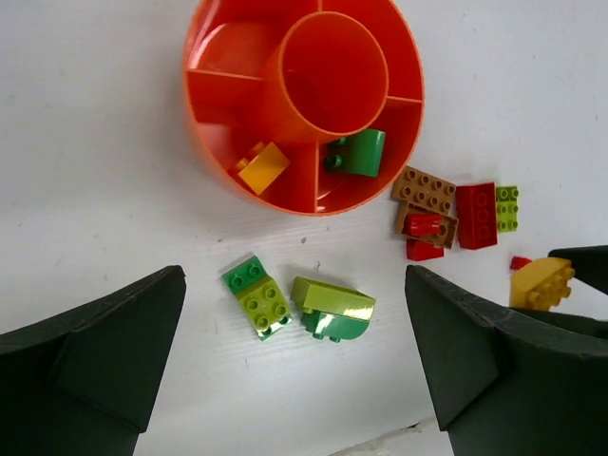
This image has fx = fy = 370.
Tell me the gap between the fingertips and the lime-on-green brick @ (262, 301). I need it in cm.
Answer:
about 13.9 centimetres
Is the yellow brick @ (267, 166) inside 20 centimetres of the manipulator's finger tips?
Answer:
yes
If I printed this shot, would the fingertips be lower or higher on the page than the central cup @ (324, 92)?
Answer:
lower
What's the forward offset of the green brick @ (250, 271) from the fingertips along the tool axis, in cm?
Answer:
about 7.9 centimetres
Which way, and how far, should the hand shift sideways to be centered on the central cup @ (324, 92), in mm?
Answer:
19 millimetres right
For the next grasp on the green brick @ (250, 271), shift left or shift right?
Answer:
left
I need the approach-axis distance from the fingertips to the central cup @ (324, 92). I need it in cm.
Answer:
about 16.2 centimetres
